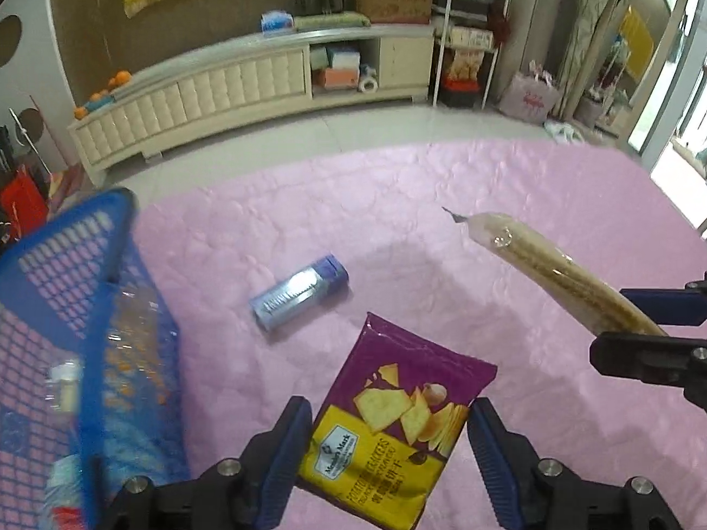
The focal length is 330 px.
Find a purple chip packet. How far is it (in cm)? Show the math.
Pixel: (399, 426)
Edge pixels: (328, 392), (450, 455)
Apparent size = √((450 - 328)² + (455 - 392)²) = 137 px
Actual size ≈ 4.6 cm
Distance = focal length × actual size / apparent size = 330 × 4.6 / 137 = 11.1 cm
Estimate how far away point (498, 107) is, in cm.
143.9
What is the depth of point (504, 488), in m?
0.073
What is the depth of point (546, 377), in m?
0.238
